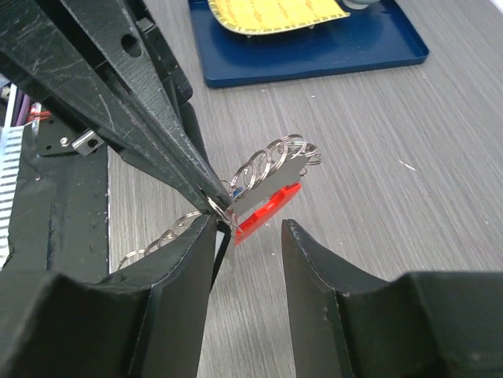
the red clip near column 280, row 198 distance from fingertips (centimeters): 3.5
